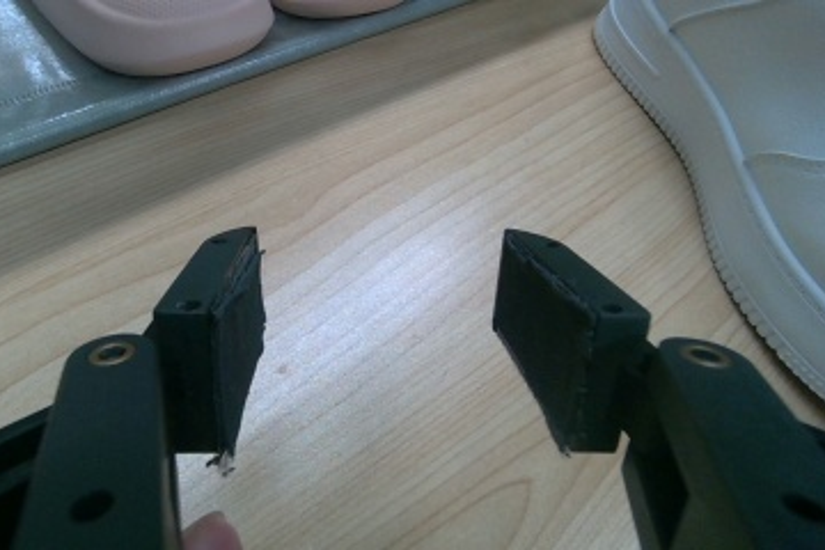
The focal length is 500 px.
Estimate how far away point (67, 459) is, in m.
0.06
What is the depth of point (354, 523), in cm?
14.3
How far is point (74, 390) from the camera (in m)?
0.07
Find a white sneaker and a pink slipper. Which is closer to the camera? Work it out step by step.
White sneaker: at (720, 63), depth ≈ 22.0 cm
Pink slipper: at (143, 37), depth ≈ 19.0 cm
Compare the depths: 19.0 < 22.0
Answer: pink slipper
